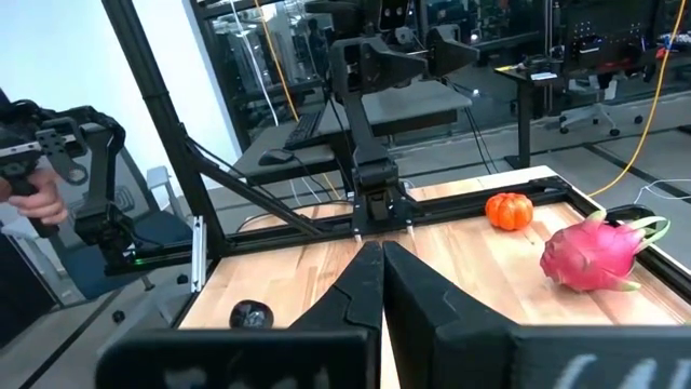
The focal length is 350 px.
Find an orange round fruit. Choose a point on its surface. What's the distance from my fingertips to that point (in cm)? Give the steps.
Where the fingertips would meet: pixel (386, 253), depth ≈ 10.9 cm
Orange round fruit: pixel (510, 211), depth ≈ 61.7 cm
Forward = object depth - fingertip depth = 61.7 - 10.9 = 50.8 cm
Right of the fingertips ≈ 26.9 cm
Down from the fingertips ≈ 1.2 cm
Total distance = √(forward² + right² + down²) = √(50.8² + 26.9² + 1.2²) = 57.5 cm
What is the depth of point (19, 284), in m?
2.08
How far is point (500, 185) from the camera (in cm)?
78.3
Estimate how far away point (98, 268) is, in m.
1.50
